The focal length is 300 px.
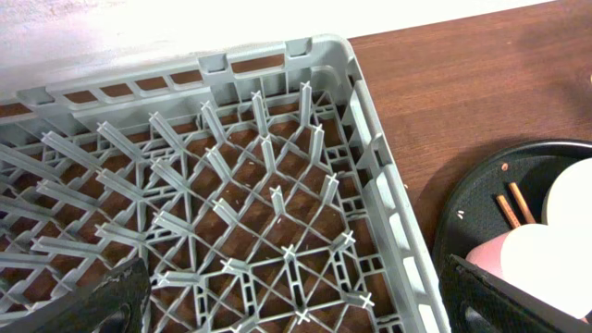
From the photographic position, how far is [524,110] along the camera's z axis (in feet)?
1.353

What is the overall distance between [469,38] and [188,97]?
427 mm

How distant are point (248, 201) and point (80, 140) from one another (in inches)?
9.19

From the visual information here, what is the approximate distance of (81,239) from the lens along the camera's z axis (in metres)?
0.339

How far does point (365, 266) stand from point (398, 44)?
333 mm

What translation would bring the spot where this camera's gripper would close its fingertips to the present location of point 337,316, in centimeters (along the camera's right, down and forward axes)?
(4.3, 12.0, 21.2)

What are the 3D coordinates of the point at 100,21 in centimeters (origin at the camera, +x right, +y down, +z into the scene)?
(-23.4, -17.4, 35.4)

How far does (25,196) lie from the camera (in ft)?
1.156

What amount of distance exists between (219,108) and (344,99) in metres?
0.163

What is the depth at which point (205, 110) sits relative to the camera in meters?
0.339

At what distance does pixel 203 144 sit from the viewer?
386 millimetres

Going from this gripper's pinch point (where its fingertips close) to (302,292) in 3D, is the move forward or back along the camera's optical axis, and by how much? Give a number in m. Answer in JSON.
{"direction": "forward", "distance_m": 0.219}

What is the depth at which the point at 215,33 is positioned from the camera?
1.330ft

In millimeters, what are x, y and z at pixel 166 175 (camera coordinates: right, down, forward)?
(-148, 9, 339)

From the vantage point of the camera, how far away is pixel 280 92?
1.324 ft

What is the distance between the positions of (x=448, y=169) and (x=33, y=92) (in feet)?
1.594

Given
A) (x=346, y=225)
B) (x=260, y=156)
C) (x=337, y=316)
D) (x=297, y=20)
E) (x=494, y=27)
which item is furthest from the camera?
(x=494, y=27)

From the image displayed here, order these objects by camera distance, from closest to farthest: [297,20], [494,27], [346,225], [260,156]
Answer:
1. [346,225]
2. [260,156]
3. [297,20]
4. [494,27]

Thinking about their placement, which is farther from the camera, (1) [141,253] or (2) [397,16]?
(2) [397,16]

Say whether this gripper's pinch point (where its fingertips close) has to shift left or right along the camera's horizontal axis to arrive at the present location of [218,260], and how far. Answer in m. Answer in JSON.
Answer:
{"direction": "left", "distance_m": 0.085}

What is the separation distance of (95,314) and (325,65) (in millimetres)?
346

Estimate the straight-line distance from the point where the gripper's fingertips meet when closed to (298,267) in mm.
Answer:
240

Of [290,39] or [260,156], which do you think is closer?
[290,39]

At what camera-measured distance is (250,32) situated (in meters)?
0.416

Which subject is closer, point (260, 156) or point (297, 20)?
point (260, 156)

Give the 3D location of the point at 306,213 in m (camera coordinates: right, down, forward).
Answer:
(0.012, 0.053, 0.350)

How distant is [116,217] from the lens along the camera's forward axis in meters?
0.338
